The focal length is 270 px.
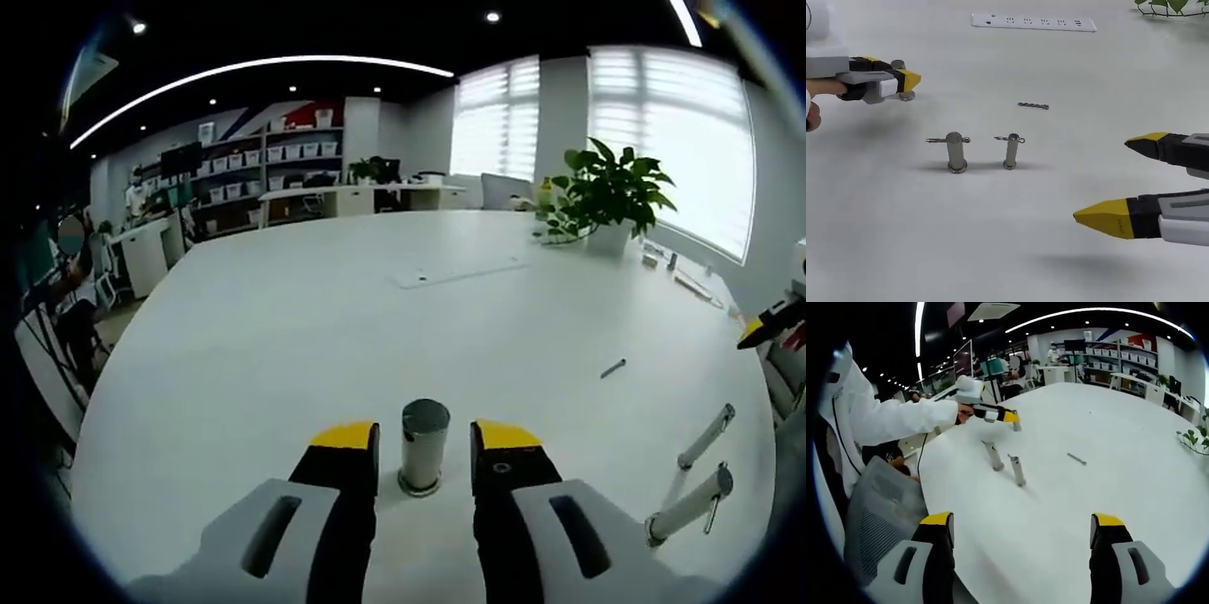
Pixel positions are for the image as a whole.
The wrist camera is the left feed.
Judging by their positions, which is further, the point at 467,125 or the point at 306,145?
the point at 306,145

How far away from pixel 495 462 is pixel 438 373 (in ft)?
0.463

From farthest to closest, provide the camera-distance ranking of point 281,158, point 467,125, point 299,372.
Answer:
1. point 281,158
2. point 467,125
3. point 299,372

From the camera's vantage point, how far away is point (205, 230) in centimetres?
348.7

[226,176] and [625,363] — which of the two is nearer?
[625,363]

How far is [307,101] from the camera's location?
3.667 m

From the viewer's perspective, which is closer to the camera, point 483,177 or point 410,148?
point 483,177

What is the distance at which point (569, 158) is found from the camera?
2.125 ft

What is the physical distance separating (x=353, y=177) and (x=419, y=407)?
3.392m

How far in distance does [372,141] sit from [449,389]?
17.724ft

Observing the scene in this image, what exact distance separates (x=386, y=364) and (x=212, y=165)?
5330 millimetres

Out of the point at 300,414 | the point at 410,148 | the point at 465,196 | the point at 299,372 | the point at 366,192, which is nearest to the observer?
the point at 300,414

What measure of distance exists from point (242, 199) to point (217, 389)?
5021 mm

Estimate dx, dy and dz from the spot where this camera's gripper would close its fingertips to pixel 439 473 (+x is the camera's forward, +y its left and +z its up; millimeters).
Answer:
(19, -8, -40)

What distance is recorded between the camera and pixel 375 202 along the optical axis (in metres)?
3.542

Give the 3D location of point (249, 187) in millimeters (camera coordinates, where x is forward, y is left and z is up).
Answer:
(3669, 3021, 2104)

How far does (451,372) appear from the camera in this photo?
21.8 cm

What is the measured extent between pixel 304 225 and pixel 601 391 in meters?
0.809

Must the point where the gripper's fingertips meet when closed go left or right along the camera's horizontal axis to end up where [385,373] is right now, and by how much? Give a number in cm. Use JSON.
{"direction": "left", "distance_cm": 3.2}

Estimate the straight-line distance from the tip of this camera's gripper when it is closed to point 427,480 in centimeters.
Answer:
3.3

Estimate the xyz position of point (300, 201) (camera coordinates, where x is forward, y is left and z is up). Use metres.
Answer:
(3.798, 1.965, 1.736)

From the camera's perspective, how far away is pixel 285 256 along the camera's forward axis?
1.515 feet

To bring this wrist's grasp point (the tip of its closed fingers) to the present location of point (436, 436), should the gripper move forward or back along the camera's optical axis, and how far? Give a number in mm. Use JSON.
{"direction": "back", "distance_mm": 18}

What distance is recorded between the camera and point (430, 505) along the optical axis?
0.117 meters

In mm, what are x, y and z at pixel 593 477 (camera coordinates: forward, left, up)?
(121, -114, -113)

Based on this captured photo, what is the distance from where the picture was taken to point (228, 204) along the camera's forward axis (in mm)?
3583

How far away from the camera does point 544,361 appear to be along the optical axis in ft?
0.756
